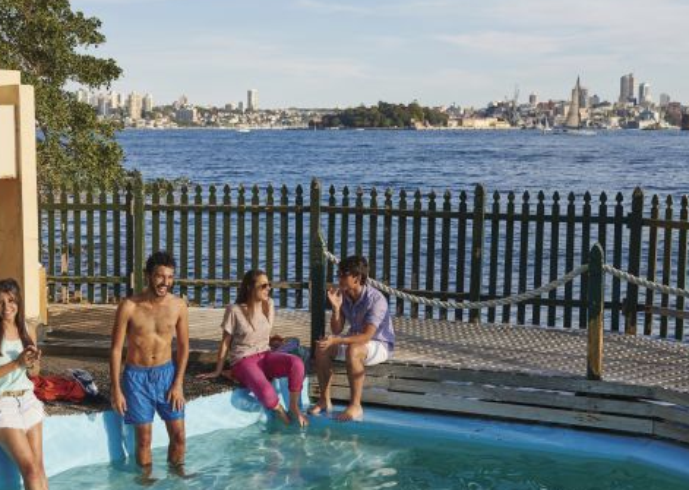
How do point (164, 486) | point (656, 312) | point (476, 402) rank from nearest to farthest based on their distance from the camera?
point (164, 486) → point (476, 402) → point (656, 312)

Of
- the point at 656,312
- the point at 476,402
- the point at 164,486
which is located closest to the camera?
the point at 164,486

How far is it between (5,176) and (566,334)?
255 inches

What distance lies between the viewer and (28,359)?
7.37 m

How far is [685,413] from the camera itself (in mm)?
8750

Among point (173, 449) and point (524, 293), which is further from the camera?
point (524, 293)

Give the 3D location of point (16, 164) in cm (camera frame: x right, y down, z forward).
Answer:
(-335, -82, 1015)

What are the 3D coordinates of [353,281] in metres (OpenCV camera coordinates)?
(0.08, 0.33, 9.28)

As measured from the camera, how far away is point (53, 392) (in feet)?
28.3

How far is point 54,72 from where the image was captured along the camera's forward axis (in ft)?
57.5

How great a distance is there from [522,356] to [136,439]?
4.26 metres

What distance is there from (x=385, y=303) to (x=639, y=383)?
239 cm

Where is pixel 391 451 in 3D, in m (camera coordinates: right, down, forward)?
(0.41, 1.82, 8.99)

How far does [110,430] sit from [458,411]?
3.23 metres

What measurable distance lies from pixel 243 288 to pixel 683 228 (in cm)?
503

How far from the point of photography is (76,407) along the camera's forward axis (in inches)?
336

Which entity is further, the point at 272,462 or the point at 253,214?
the point at 253,214

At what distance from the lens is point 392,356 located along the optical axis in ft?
34.1

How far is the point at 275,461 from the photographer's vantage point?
28.6ft

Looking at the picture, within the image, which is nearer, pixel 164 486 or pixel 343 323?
pixel 164 486

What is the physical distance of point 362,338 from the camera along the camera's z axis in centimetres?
925

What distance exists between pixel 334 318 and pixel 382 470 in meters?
1.63

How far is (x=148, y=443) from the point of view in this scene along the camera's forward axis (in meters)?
8.28
